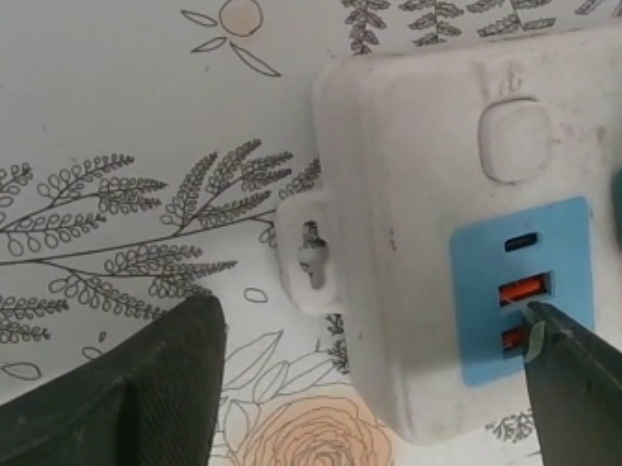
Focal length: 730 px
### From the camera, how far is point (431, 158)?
roughly 132 mm

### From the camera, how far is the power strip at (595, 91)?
roughly 142 mm

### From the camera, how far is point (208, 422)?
roughly 139 mm

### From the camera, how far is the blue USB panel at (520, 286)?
roughly 145 mm

